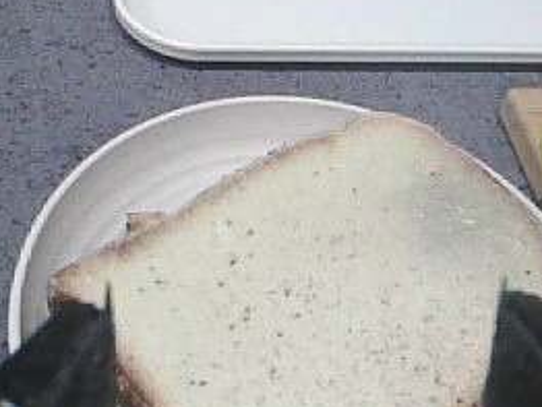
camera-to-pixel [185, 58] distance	425 millimetres
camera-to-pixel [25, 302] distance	310 millimetres
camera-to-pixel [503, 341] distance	111 millimetres
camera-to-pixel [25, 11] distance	432 millimetres
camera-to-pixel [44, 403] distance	91 millimetres
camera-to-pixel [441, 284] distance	311 millimetres
